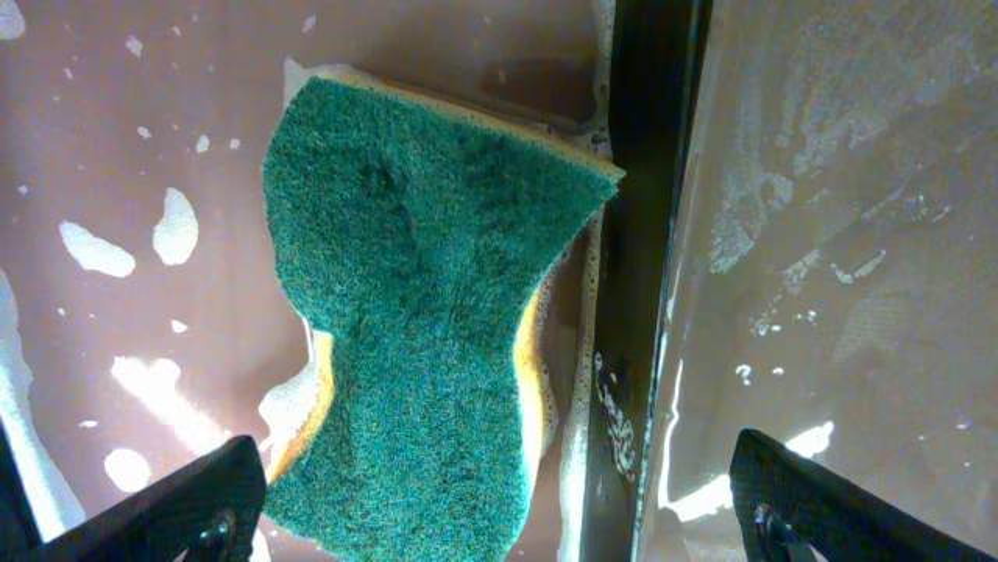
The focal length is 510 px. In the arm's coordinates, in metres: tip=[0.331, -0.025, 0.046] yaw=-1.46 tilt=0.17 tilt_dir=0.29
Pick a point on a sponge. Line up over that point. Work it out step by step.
Sponge: at (429, 314)
Going straight down, the gripper lands at: (498, 410)
Error right in the image ≈ -0.015 m
Error up in the image ≈ 0.023 m
Image right, in the arm's axes = (cos(yaw), sin(yaw)) = (cos(-1.46), sin(-1.46)) = (0.111, -0.994)
Image up, in the arm's axes = (-sin(yaw), cos(yaw)) = (0.994, 0.111)
Move = error right · image right + error up · image up = -0.015 · (0.111, -0.994) + 0.023 · (0.994, 0.111) = (0.021, 0.017) m
Goal = tip + move = (0.331, -0.025) + (0.021, 0.017) = (0.352, -0.008) m
Length of the move = √(0.021² + 0.017²) = 0.027 m
Lined up before moving (within 0.02 m)? 0.027 ≥ 0.02, so no
